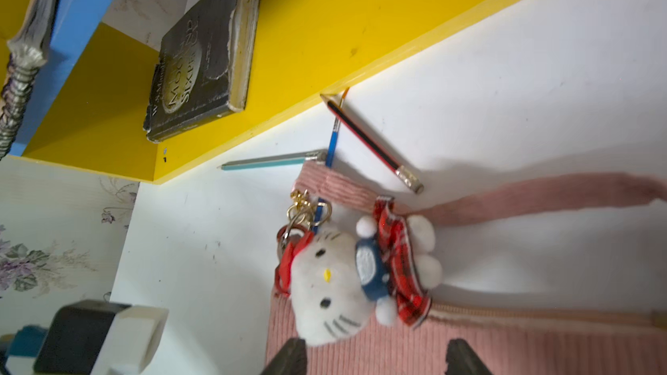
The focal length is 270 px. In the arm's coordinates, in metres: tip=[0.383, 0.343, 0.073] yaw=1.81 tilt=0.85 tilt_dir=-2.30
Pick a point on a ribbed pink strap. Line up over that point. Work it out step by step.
Ribbed pink strap: at (576, 190)
Where the gripper would land: (435, 321)
Gap right in the picture ≈ 0.069 m
Gap up in the picture ≈ 0.061 m
Picture right, in the arm's axes = (cos(yaw), sin(yaw)) = (cos(1.81), sin(1.81)) = (-0.237, 0.972)
Picture up, in the arm's axes = (-sin(yaw), cos(yaw)) = (-0.972, -0.237)
Move = gap right × picture right + gap up × picture up = 0.069 × (-0.237, 0.972) + 0.061 × (-0.972, -0.237) = (-0.076, 0.053) m
Target = tip + move = (0.383, 0.343) + (-0.076, 0.053) = (0.307, 0.396) m
Length of the move = √((-0.076)² + 0.053²) = 0.093 m
Lined up already (within 0.02 m)? 0.093 ≥ 0.02, so no
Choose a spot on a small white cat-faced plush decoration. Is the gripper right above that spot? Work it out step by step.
Small white cat-faced plush decoration: at (342, 278)
Where the gripper would land: (435, 321)
Gap right in the picture ≈ -0.031 m
Gap up in the picture ≈ 0.022 m
Picture right, in the arm's axes = (cos(yaw), sin(yaw)) = (cos(1.81), sin(1.81)) = (-0.237, 0.972)
Picture up, in the arm's axes = (-sin(yaw), cos(yaw)) = (-0.972, -0.237)
Move = gap right × picture right + gap up × picture up = -0.031 × (-0.237, 0.972) + 0.022 × (-0.972, -0.237) = (-0.014, -0.035) m
Target = tip + move = (0.383, 0.343) + (-0.014, -0.035) = (0.369, 0.308) m
Length of the move = √((-0.014)² + (-0.035)²) = 0.038 m
Lined up (within 0.02 m)? 0.038 ≥ 0.02, so no
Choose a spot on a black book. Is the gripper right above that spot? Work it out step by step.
Black book: at (198, 90)
Where the gripper would land: (435, 321)
Gap right in the picture ≈ -0.263 m
Gap up in the picture ≈ 0.207 m
Picture right, in the arm's axes = (cos(yaw), sin(yaw)) = (cos(1.81), sin(1.81)) = (-0.237, 0.972)
Picture up, in the arm's axes = (-sin(yaw), cos(yaw)) = (-0.972, -0.237)
Move = gap right × picture right + gap up × picture up = -0.263 × (-0.237, 0.972) + 0.207 × (-0.972, -0.237) = (-0.139, -0.305) m
Target = tip + move = (0.383, 0.343) + (-0.139, -0.305) = (0.244, 0.038) m
Length of the move = √((-0.139)² + (-0.305)²) = 0.335 m
Lined up (within 0.02 m)? 0.335 ≥ 0.02, so no
